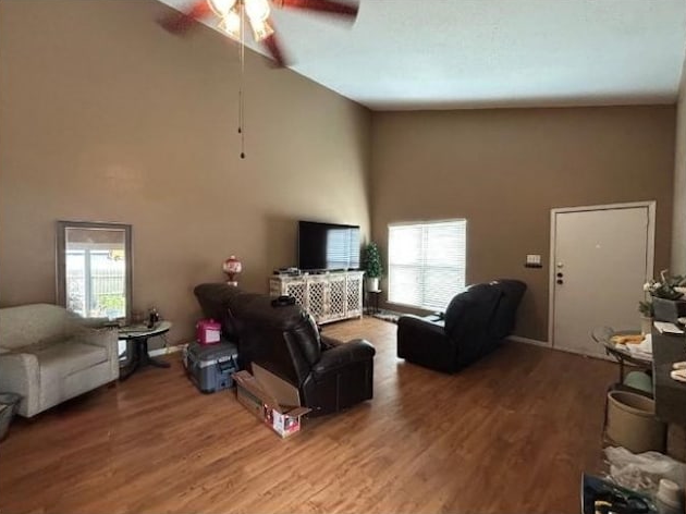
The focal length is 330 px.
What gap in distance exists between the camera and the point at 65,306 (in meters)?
3.33

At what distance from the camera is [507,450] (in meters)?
2.23

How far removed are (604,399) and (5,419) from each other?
15.4 feet

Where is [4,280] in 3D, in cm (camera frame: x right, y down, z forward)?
(-307, 21, 303)

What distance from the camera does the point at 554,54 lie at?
3031mm

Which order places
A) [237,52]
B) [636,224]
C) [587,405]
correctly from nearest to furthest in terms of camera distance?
[587,405]
[636,224]
[237,52]

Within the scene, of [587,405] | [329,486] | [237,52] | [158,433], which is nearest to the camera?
[329,486]

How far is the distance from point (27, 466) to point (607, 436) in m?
3.80

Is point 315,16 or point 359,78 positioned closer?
point 315,16

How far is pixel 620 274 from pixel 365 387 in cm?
344

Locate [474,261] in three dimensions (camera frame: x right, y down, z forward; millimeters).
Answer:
(2039, 74, 5184)

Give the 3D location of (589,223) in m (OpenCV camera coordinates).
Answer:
(3.08, -0.42, 4.16)

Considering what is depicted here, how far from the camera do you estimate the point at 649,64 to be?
2990mm

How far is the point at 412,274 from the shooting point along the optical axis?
6.12 metres

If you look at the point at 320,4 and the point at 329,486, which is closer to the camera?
the point at 329,486

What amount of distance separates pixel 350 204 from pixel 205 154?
2728 mm

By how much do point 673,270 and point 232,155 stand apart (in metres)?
5.18

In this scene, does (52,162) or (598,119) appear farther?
(598,119)

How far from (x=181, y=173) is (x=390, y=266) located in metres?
3.91

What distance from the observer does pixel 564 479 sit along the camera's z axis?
1955mm

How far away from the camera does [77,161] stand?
3.37 meters

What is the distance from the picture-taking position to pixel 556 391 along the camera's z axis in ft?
10.3

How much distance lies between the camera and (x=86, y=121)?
3400mm
